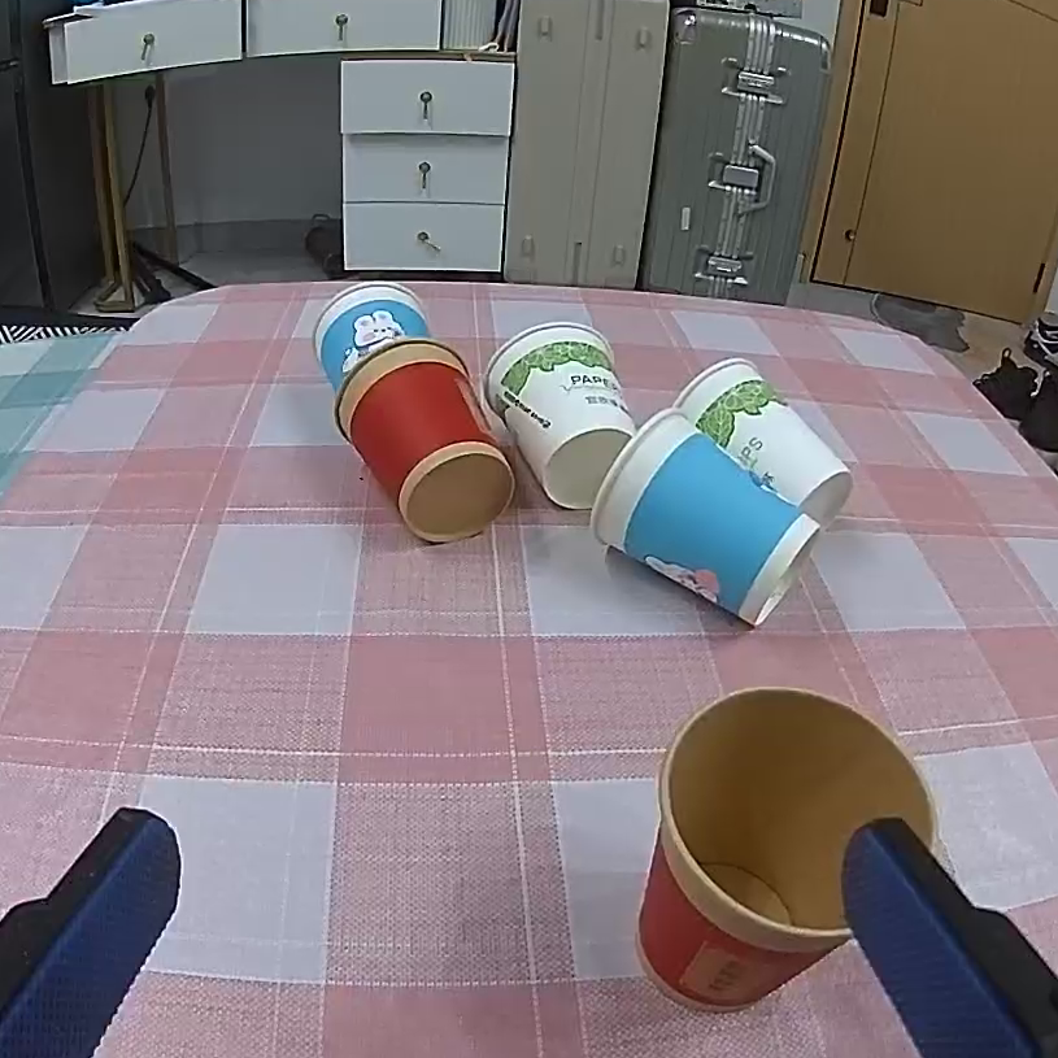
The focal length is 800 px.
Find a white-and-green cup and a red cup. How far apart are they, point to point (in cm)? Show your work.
White-and-green cup: at (727, 403), depth: about 39.0 cm
Red cup: at (410, 419), depth: about 37.0 cm
Offset in the image plane: about 15.9 cm
Depth offset = 39.0 - 37.0 = 2.0 cm
Straight-line distance = sqrt(offset in the image plane^2 + depth offset^2) = sqrt(15.9^2 + 2.0^2) = 16.0 cm
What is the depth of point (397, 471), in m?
0.369
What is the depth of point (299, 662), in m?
0.325
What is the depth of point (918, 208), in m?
2.314
